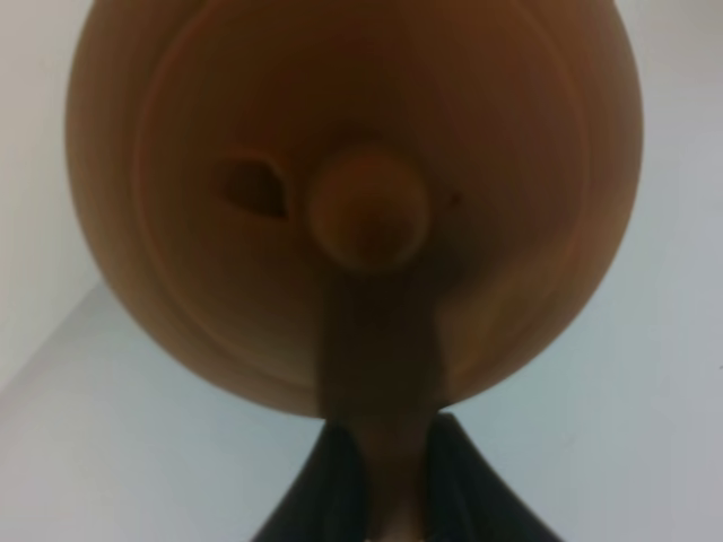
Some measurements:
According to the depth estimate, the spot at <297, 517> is 85 millimetres from the camera.
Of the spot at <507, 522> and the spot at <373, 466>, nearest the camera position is the spot at <507, 522>.
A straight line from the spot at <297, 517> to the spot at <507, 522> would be 26 millimetres long.
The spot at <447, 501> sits 89 millimetres from the camera.
